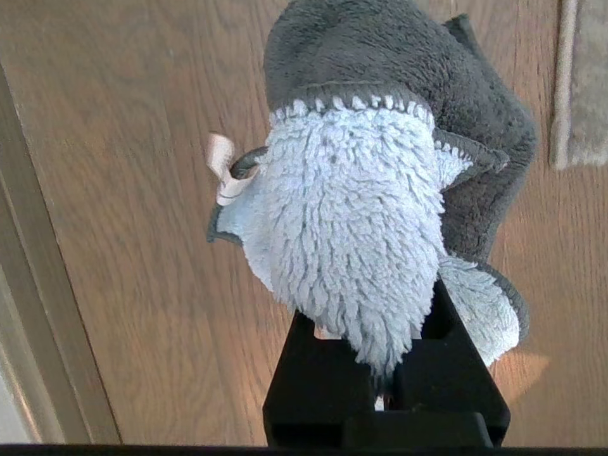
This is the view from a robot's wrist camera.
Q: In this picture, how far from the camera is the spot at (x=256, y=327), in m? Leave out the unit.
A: 0.366
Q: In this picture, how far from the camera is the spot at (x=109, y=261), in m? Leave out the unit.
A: 0.356
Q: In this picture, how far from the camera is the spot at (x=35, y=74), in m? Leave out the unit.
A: 0.308
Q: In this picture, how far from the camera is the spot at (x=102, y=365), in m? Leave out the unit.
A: 0.395
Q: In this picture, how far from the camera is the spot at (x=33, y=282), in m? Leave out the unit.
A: 0.331
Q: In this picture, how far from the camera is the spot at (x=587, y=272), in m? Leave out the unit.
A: 0.320
